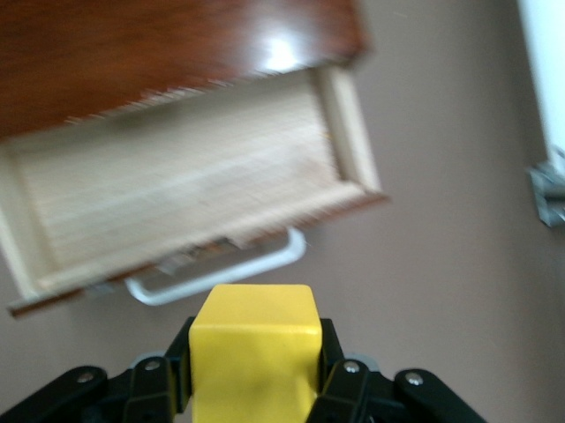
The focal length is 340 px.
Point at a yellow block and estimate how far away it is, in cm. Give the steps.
Position in the image: (256, 334)
Edge pixels: (190, 353), (319, 353)
Size in the image = 319 - 190 = 129 px
Actual size ~ 4.9 cm
Depth = focal length * actual size / size in the image = 340 * 4.9 / 129 = 12.9 cm
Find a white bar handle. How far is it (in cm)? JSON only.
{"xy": [285, 256], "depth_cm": 33.2}
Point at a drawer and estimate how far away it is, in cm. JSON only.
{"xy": [187, 169], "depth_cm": 34.5}
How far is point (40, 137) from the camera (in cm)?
32.1
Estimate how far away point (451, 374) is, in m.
0.535
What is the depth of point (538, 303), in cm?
55.3
